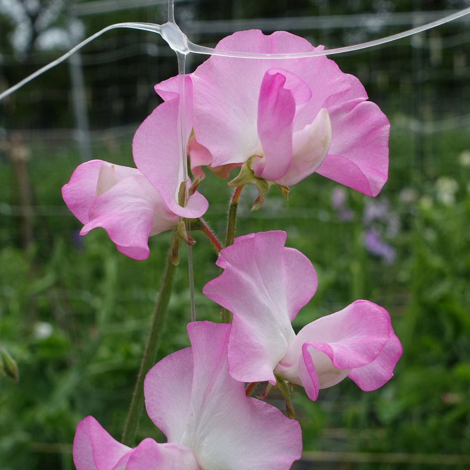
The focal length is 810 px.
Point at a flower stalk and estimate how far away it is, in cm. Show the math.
Position in the image: (151, 350)
Opposite edges: (126, 444), (173, 234)
Size in pixels = sqrt((173 - 126)^2 + (444 - 234)^2) = 215 px
Real size ≈ 5.3 cm
Depth = focal length * real size / size in pixels = 810 * 5.3 / 215 = 20.0 cm
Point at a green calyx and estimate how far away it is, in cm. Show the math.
Position in the image: (257, 182)
Opposite edges: (239, 170), (286, 199)
Size in pixels = sqrt((286 - 239)^2 + (199 - 170)^2) = 55 px
Real size ≈ 1.3 cm
Depth = focal length * real size / size in pixels = 810 * 1.3 / 55 = 19.1 cm
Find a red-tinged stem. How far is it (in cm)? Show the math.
Position in the image: (231, 237)
Opposite edges: (224, 322), (237, 186)
Size in pixels = sqrt((237 - 224)^2 + (322 - 186)^2) = 137 px
Real size ≈ 3.2 cm
Depth = focal length * real size / size in pixels = 810 * 3.2 / 137 = 18.9 cm
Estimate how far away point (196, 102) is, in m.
0.188
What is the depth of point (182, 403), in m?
0.184
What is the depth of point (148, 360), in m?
0.199
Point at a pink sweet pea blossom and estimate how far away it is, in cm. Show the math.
Position in the image: (288, 116)
Opposite edges: (192, 75), (388, 157)
Size in pixels = sqrt((388 - 192)^2 + (157 - 75)^2) = 212 px
Real size ≈ 5.0 cm
Depth = focal length * real size / size in pixels = 810 * 5.0 / 212 = 19.1 cm
